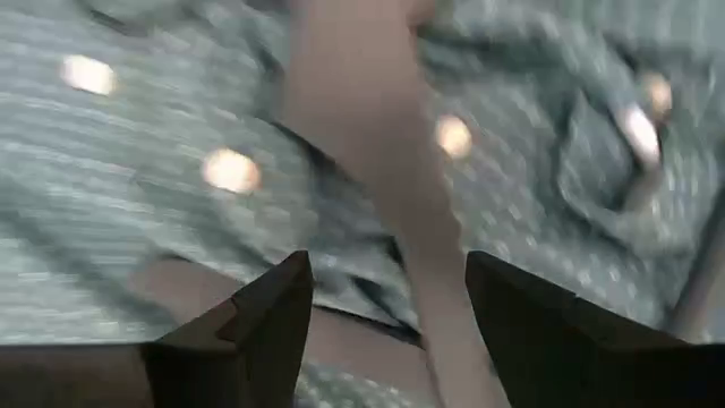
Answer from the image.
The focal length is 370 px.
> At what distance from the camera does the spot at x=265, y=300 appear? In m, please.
0.071 meters
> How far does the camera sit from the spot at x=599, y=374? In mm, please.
57 millimeters
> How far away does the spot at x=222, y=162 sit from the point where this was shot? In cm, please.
12.6 centimeters
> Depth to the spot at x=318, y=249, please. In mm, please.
131 millimeters
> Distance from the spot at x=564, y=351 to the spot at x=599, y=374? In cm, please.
0.8 centimeters
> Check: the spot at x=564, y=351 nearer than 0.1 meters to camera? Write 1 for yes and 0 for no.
1
